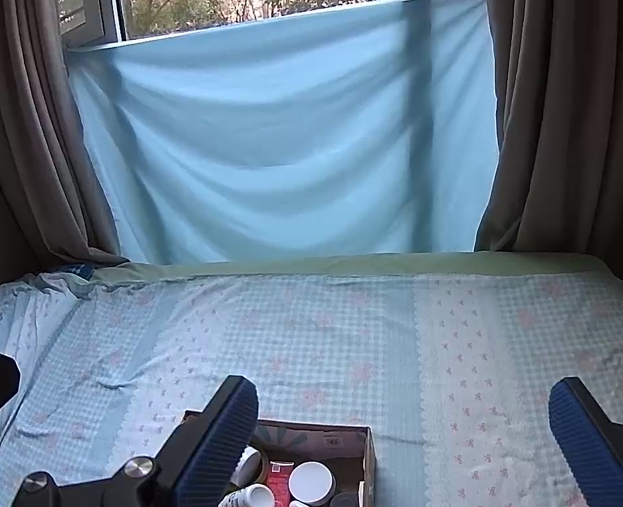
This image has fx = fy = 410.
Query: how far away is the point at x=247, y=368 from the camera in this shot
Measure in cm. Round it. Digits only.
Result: 80
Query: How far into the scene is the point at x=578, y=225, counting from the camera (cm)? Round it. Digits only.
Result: 86
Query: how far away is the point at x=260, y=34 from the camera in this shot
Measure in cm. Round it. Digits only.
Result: 95
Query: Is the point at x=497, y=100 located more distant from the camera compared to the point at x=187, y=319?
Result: no
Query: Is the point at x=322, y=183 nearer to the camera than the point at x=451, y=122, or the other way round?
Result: point at x=451, y=122
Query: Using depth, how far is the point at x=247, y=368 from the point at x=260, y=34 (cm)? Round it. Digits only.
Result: 81
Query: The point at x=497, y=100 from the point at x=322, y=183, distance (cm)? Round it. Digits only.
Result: 54
